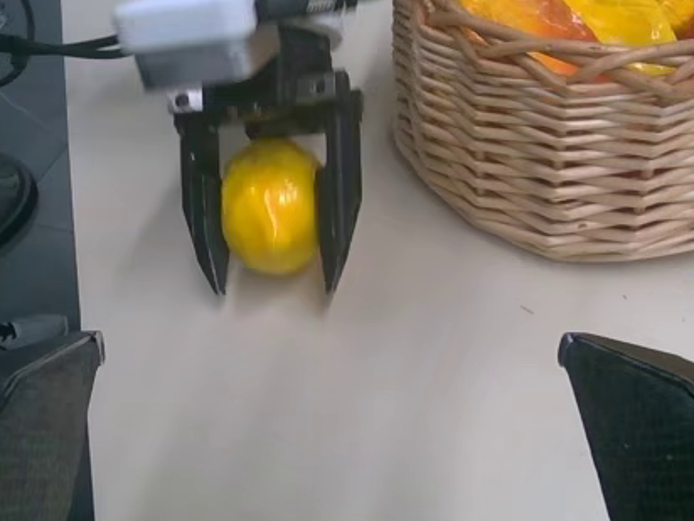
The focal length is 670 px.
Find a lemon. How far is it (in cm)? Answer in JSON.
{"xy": [272, 204], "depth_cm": 27.0}
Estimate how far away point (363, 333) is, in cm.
28.9
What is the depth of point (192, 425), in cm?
27.4
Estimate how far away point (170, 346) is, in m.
0.303
